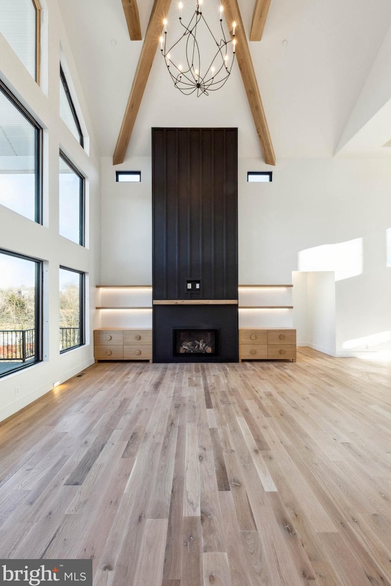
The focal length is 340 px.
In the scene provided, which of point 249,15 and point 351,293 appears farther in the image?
point 351,293

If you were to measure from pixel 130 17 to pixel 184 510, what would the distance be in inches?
227

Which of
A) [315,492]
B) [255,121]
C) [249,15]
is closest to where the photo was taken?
[315,492]

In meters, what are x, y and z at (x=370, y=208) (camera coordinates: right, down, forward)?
(3.51, -1.69, 6.82)

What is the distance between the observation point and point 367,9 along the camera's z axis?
4848mm

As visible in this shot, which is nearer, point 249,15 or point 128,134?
point 249,15

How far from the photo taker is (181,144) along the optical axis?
618 cm

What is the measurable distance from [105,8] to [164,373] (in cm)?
535

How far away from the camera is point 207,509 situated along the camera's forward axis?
176 centimetres

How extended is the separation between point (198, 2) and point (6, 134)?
230cm

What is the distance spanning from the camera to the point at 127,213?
22.3ft

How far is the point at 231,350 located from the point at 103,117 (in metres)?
4.80

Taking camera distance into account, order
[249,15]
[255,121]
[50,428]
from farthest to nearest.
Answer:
1. [255,121]
2. [249,15]
3. [50,428]

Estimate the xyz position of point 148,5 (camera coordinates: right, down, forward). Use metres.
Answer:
(-0.67, -4.06, 4.78)

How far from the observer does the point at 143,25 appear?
16.3 ft

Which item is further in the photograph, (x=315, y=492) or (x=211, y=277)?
(x=211, y=277)

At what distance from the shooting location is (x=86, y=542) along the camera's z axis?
4.97 ft

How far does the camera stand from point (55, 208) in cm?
441

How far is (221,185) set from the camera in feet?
20.2

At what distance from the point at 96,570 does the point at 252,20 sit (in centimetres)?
634

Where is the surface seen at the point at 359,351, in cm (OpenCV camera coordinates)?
(324, 116, 672)

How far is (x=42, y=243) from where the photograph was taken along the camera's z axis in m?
4.00

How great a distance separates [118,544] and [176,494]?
0.47 m
